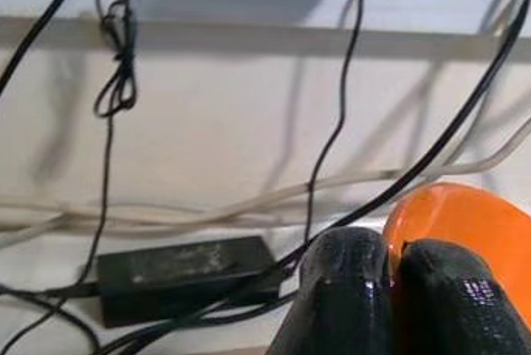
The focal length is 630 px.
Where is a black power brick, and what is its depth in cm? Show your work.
Position in the image: (144, 286)
Edges: (98, 292), (266, 270)
Size in the image = sqrt((266 - 98)^2 + (292 - 270)^2) = 169 px
Actual size ≈ 11.9 cm
Depth = focal length * actual size / size in the image = 630 * 11.9 / 169 = 44.4 cm
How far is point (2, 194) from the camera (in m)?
0.45
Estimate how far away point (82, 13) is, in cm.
39.4
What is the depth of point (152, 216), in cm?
47.5
